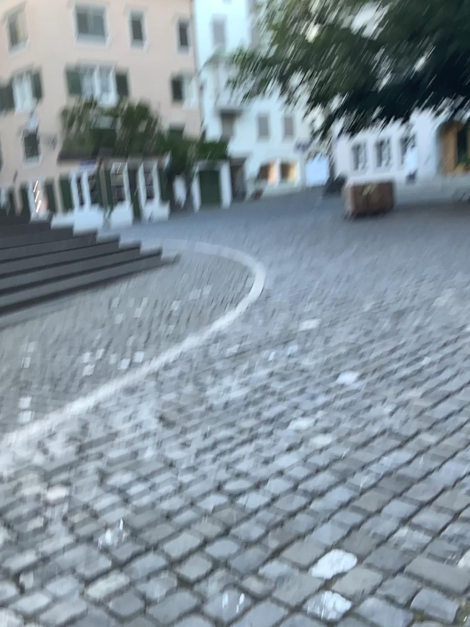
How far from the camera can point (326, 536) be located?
8.18 feet

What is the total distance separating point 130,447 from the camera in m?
3.47

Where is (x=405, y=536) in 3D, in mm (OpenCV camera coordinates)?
(627, 821, 2444)

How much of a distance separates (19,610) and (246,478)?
1169 millimetres

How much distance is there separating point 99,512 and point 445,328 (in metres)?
3.07

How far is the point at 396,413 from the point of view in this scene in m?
3.58

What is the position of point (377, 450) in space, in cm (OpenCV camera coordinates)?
(69, 66, 317)

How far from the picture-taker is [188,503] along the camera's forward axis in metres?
2.82

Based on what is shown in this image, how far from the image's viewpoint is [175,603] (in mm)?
2180

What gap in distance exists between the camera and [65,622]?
6.81 ft

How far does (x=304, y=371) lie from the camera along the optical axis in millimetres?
4404

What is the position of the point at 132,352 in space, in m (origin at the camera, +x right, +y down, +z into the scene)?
(-0.77, 0.30, 4.87)

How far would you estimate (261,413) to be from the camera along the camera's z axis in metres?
3.75

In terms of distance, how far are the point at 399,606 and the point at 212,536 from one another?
78cm

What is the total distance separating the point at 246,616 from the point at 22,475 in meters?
1.61

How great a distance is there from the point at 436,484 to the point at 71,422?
2.08 m

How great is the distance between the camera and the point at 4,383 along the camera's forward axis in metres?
4.50
